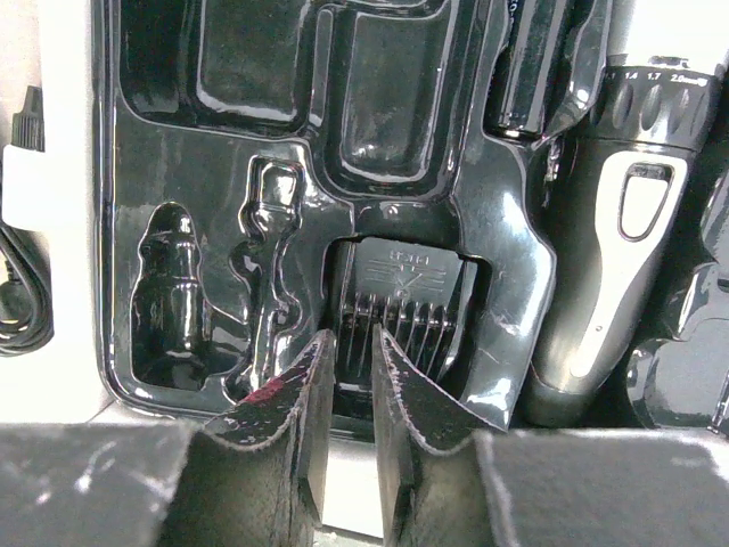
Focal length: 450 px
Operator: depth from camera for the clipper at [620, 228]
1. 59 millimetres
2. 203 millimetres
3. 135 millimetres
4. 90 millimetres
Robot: 3. 135 millimetres
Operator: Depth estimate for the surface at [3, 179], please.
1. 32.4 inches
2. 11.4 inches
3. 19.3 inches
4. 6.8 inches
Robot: 4. 6.8 inches
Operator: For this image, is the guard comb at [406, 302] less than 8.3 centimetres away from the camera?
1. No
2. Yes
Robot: 1. No
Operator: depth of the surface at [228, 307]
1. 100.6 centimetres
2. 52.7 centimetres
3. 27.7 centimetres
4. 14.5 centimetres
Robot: 4. 14.5 centimetres
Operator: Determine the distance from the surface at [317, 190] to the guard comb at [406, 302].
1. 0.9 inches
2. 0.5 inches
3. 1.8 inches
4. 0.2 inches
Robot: 3. 1.8 inches
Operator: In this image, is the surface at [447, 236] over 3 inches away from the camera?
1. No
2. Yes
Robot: 2. Yes
